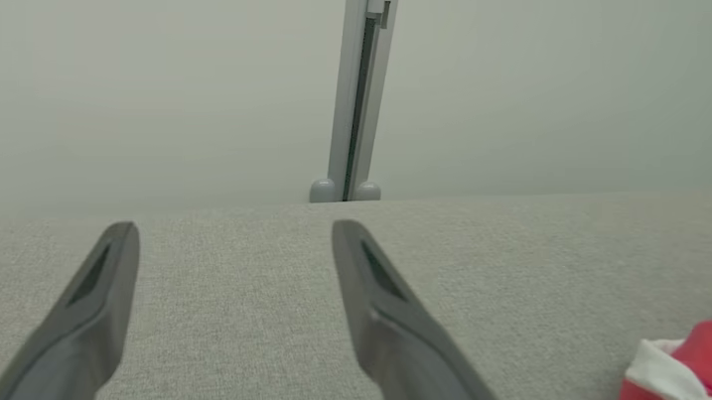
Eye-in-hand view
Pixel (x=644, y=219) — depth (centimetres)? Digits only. 48.6
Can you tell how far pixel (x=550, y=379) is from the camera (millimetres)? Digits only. 280
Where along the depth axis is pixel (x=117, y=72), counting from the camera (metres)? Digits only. 0.602
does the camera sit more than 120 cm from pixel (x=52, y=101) No.
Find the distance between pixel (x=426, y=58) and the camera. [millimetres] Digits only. 710
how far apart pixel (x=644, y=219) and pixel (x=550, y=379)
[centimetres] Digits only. 26.6
